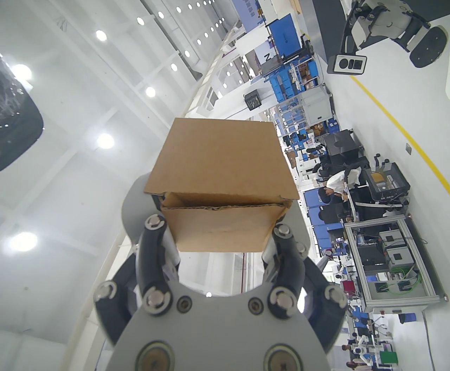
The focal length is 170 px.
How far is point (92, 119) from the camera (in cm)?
475.3
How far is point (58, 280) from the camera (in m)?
3.82
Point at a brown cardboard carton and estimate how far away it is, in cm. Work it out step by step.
Pixel: (222, 181)
Endpoints: (146, 184), (295, 186)
Span in the image = √((295 − 146)² + (186 − 184)²) = 149 px
Actual span ≈ 8.6 cm
Depth = focal length × actual span ÷ span in the image = 170 × 8.6 ÷ 149 = 9.8 cm
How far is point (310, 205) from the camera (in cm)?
611.5
